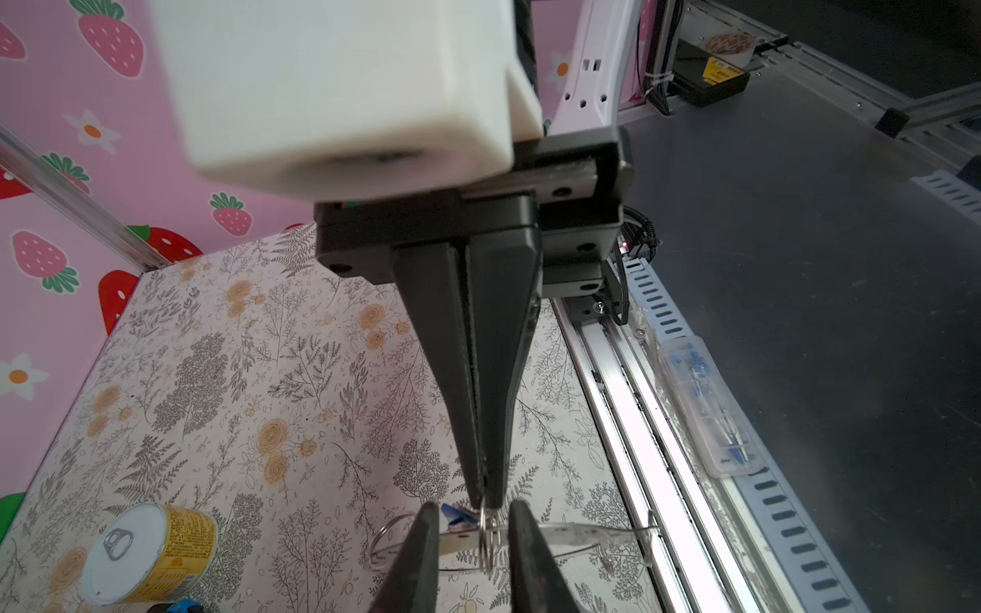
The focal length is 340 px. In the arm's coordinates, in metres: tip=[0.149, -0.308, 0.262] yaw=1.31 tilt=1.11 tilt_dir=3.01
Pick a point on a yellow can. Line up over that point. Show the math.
Yellow can: at (151, 554)
Where the gripper would land: (546, 565)
Offset right in the image: about -0.341 m
Offset up in the image: about 0.011 m
Image right, in the arm's axes = (cos(yaw), sin(yaw)) = (cos(1.31), sin(1.31)) = (0.258, 0.966)
Image up, in the arm's axes = (-sin(yaw), cos(yaw)) = (-0.966, 0.258)
Move = offset right * image right + offset up * image up = -0.341 * (0.258, 0.966) + 0.011 * (-0.966, 0.258) = (-0.099, -0.327) m
Goal = tip + move = (0.149, -0.308) + (-0.099, -0.327) = (0.050, -0.635) m
Length of the move = sqrt((-0.099)^2 + (-0.327)^2) = 0.342 m
Lined up before moving (within 0.02 m)? 0.342 >= 0.02, so no
